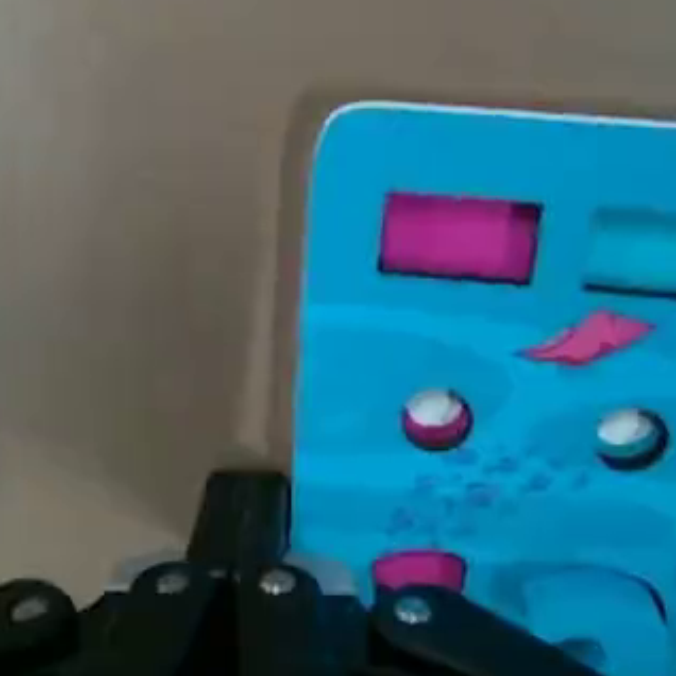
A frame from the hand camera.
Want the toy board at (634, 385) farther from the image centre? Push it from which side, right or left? left
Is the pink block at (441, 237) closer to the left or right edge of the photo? right
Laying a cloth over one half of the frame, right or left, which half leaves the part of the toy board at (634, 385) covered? right
